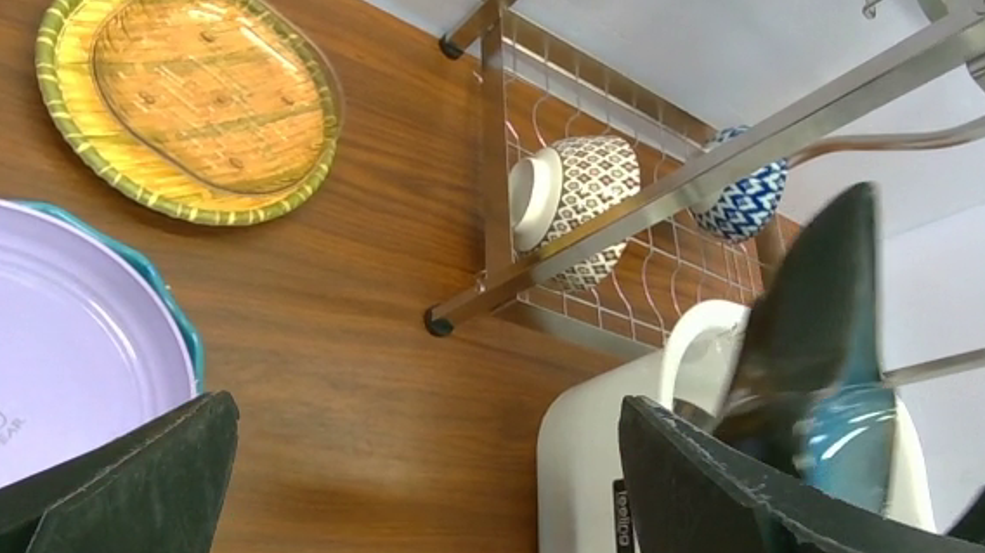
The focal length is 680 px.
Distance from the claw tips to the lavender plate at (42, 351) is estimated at 258 millimetres.
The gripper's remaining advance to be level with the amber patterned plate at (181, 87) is 296 millimetres.
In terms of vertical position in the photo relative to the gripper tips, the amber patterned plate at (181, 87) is further up.
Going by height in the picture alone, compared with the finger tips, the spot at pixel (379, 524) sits lower.
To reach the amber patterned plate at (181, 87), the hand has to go left.
